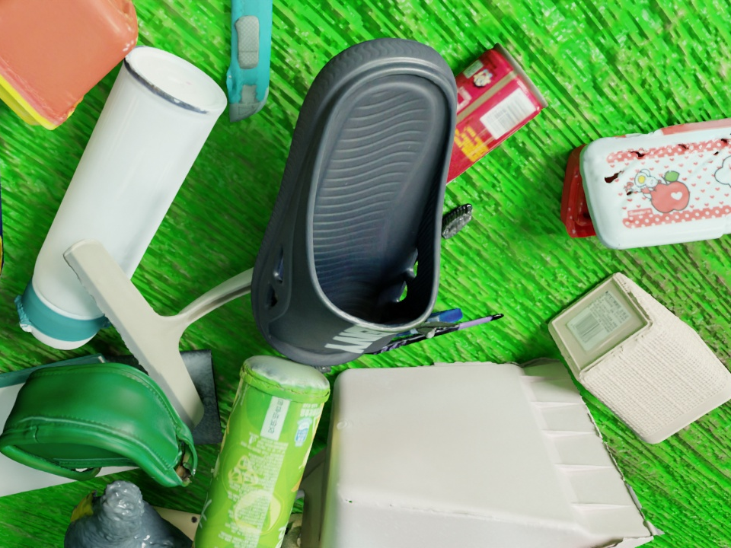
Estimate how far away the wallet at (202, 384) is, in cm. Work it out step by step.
Edges: (105, 360), (212, 360)
True size across the view ~ 9.6 cm
Size in the image = 212 - 105 = 107 px
Focal length ~ 700 px
Distance from the camera = focal length * true size / size in the image = 700 * 9.6 / 107 = 62.8 cm
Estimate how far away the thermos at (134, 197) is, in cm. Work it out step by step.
Edges: (186, 59), (44, 343)
True size across the view ~ 21.7 cm
Size in the image = sqrt((186 - 44)**2 + (343 - 59)**2) = 318 px
Distance from the camera = focal length * true size / size in the image = 700 * 21.7 / 318 = 47.8 cm
